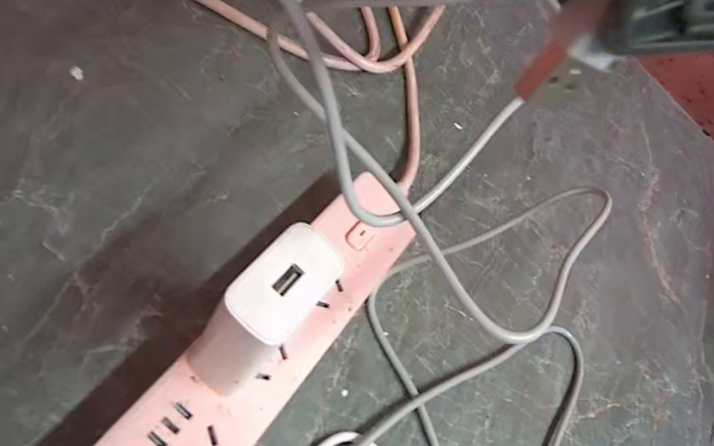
what depth is the point at x=657, y=207 at
(in m) Leave out the unit. 0.496
For this image, determine the depth of the point at x=623, y=15. (in m) Leave out the unit. 0.089
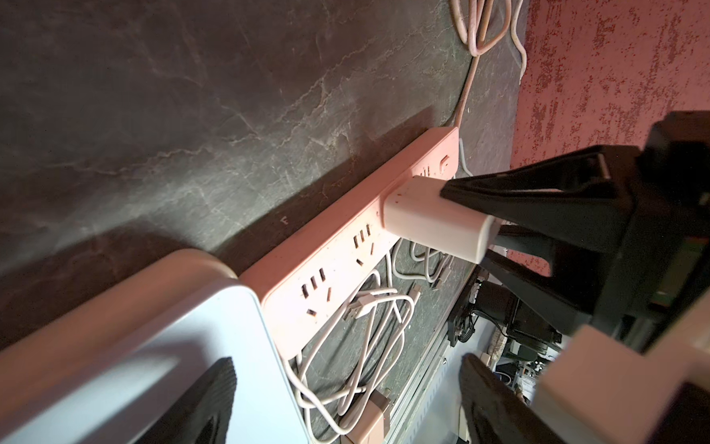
what depth is the point at x=646, y=195 at
(in m) Leave out the unit. 0.106
For this image, determine the depth of the point at x=353, y=306. (in m) Leave out the unit. 0.206
